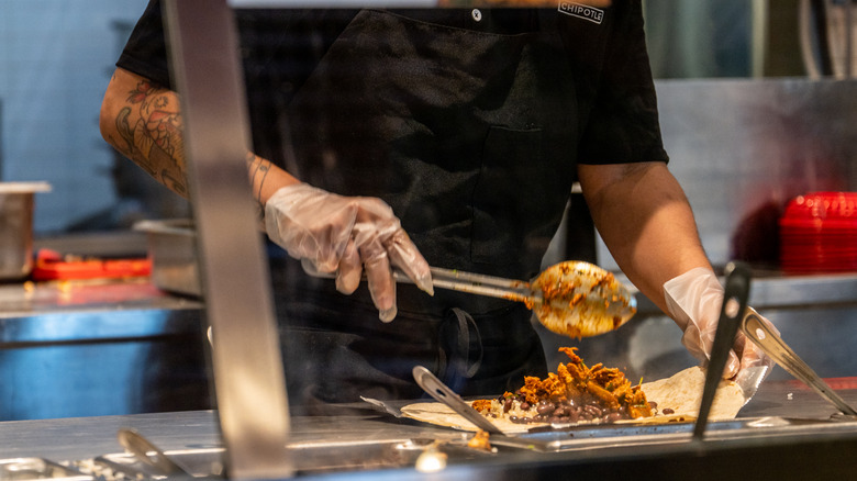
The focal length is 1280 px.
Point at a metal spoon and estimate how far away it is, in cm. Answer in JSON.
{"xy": [547, 293], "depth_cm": 122.3}
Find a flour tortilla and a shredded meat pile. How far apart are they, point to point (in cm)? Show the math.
Flour tortilla: at (661, 393), depth ≈ 121.8 cm
Shredded meat pile: at (571, 395), depth ≈ 112.9 cm
Offset across the image ≈ 9.6 cm
Depth offset = 121.8 - 112.9 = 8.9 cm
Distance = √(offset across the image² + depth offset²) = √(9.6² + 8.9²) = 13.1 cm
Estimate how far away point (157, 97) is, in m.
1.206
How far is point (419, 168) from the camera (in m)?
1.324
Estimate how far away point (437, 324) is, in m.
1.331
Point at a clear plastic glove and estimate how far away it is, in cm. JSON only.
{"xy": [346, 241], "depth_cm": 108.5}
